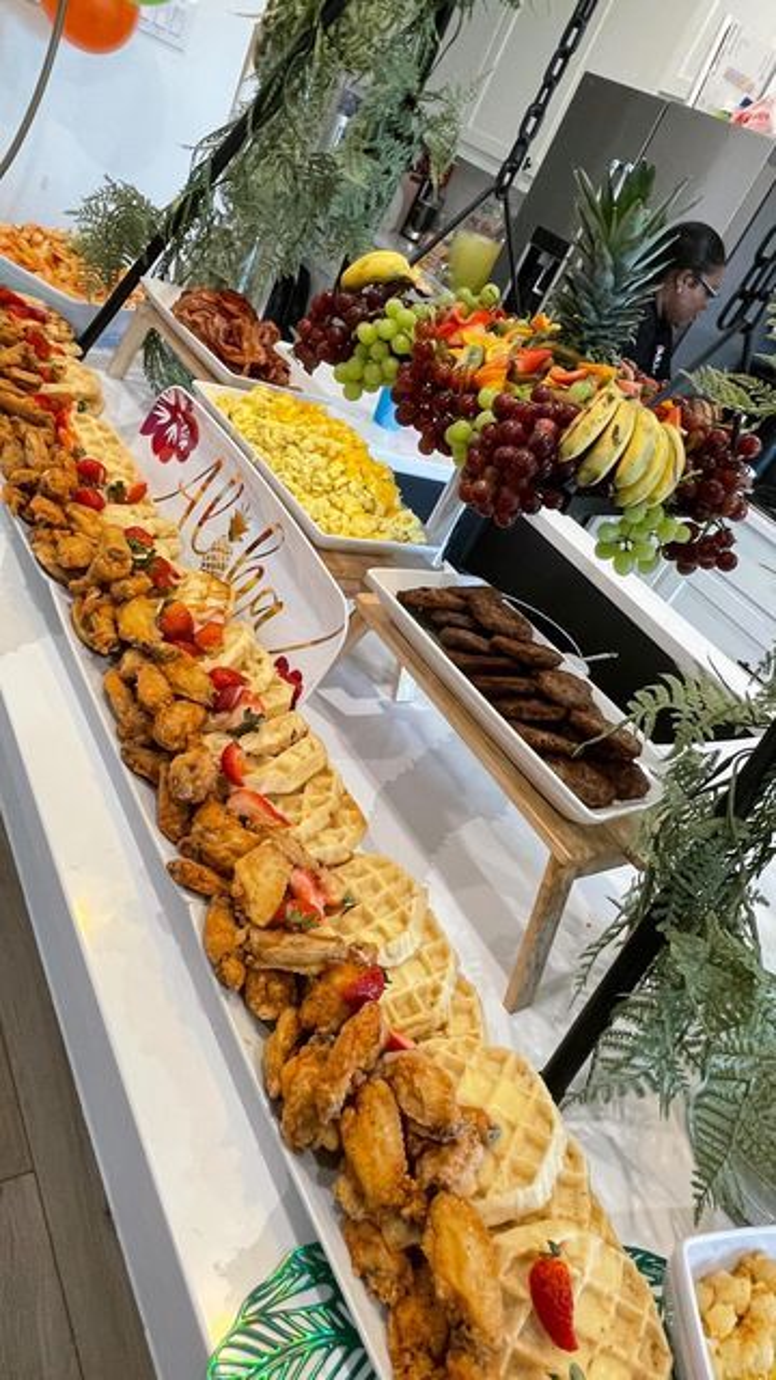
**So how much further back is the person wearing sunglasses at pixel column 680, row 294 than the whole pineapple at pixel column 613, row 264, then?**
Approximately 1.98 meters

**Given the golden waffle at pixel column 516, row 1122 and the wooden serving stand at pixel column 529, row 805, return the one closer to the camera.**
The golden waffle

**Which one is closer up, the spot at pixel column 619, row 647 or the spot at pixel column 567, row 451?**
The spot at pixel column 567, row 451

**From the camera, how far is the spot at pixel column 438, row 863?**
Approximately 1.43 meters

